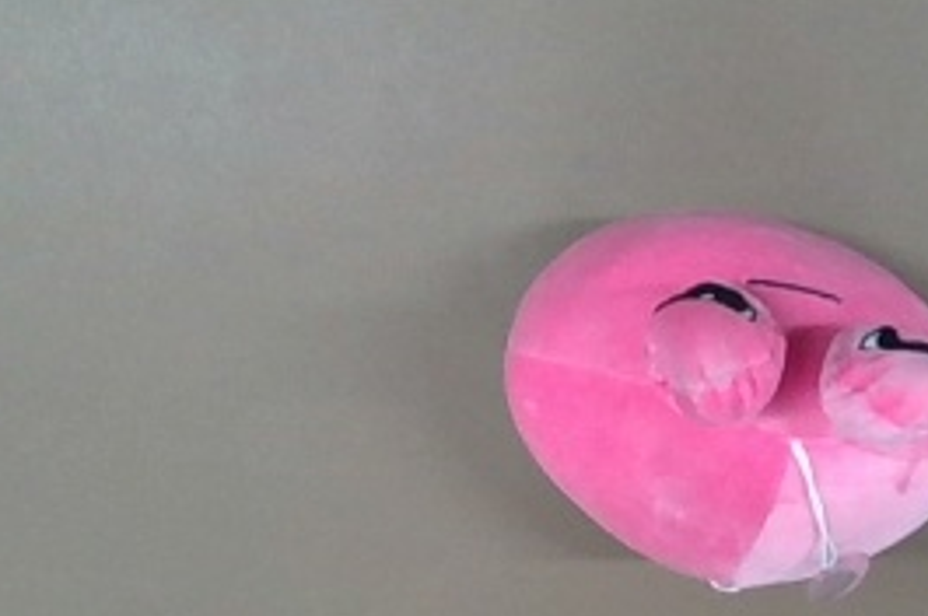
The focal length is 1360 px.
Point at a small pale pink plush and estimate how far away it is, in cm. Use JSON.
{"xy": [751, 404], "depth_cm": 43.2}
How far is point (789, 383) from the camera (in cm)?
46.6
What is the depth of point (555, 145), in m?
0.603
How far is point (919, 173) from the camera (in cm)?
60.7
